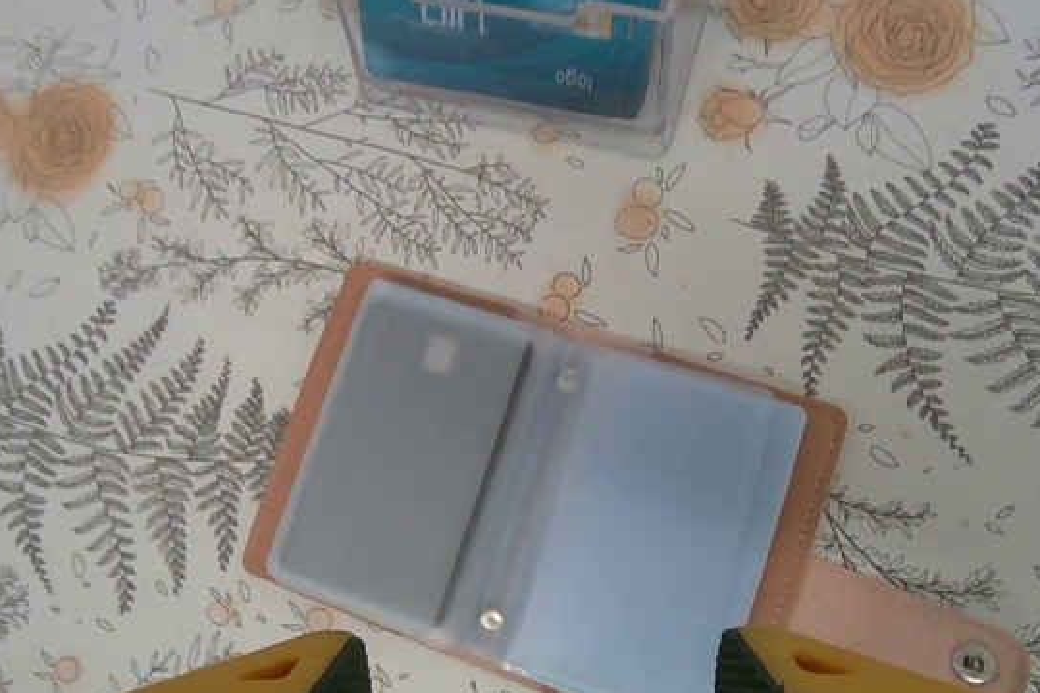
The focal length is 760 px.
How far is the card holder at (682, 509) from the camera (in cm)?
20.8
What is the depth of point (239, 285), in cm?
25.6
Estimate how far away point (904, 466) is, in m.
0.212
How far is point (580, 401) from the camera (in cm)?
22.1
